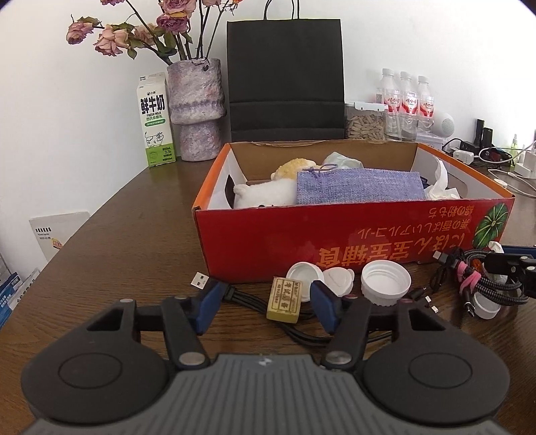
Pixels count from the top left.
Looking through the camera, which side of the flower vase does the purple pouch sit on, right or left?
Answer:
Right.
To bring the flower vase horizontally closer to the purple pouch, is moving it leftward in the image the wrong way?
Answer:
Yes.
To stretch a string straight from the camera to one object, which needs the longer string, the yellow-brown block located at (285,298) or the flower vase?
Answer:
The flower vase.
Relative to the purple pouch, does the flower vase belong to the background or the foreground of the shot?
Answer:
The background.
